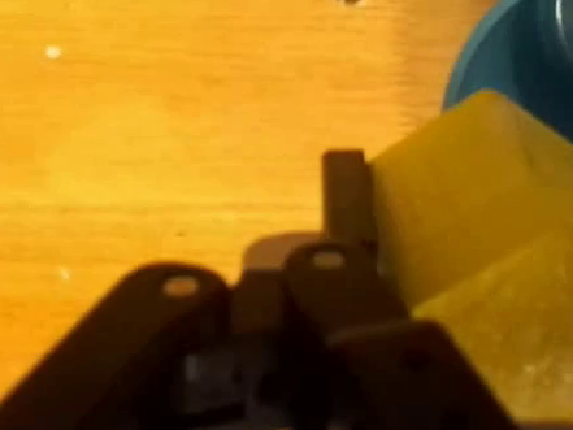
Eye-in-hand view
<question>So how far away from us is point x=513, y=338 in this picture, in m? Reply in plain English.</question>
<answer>From the viewpoint of this photo, point x=513, y=338 is 0.130 m away.</answer>
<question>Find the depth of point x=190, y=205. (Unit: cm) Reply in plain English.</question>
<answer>Along the camera's viewing axis, point x=190, y=205 is 33.8 cm out.</answer>
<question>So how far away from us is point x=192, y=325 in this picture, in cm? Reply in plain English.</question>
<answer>The distance from the camera to point x=192, y=325 is 11.2 cm.</answer>
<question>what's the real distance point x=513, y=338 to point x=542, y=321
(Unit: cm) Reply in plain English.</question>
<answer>The distance separating point x=513, y=338 and point x=542, y=321 is roughly 0.5 cm.</answer>
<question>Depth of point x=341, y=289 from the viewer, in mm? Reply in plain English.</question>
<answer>Along the camera's viewing axis, point x=341, y=289 is 119 mm out.</answer>
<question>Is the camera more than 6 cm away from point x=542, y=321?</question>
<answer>yes</answer>
